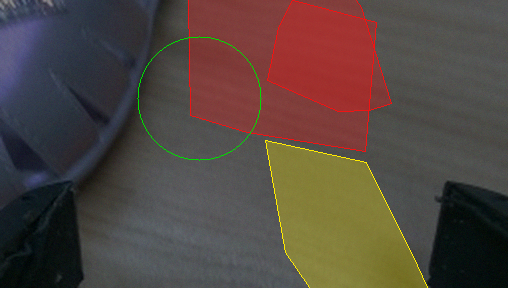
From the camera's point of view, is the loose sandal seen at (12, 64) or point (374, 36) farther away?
Point (374, 36).

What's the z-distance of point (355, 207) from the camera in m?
About 0.121 m.

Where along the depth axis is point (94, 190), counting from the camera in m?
About 0.123 m.

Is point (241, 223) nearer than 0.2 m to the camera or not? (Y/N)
Y.

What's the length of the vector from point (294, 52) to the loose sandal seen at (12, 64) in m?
About 0.088 m.

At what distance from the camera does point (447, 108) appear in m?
About 0.139 m.

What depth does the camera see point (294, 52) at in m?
About 0.150 m.

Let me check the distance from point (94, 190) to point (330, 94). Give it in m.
About 0.079 m.

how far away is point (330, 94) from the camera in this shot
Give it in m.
About 0.141 m.

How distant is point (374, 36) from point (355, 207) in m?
About 0.064 m.

